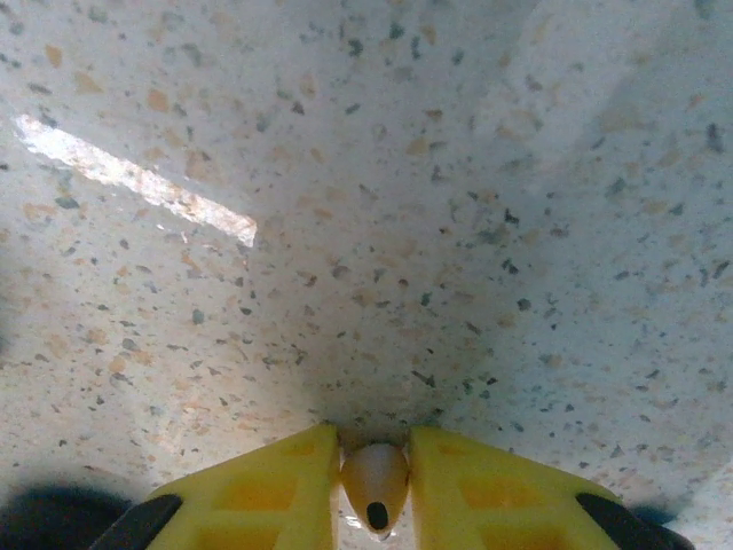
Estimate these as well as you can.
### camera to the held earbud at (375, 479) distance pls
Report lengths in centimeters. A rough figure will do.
9 cm

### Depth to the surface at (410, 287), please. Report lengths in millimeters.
72 mm

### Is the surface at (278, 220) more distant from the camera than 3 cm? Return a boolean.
True

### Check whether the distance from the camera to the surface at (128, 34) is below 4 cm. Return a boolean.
False

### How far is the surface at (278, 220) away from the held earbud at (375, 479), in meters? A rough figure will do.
0.05 m

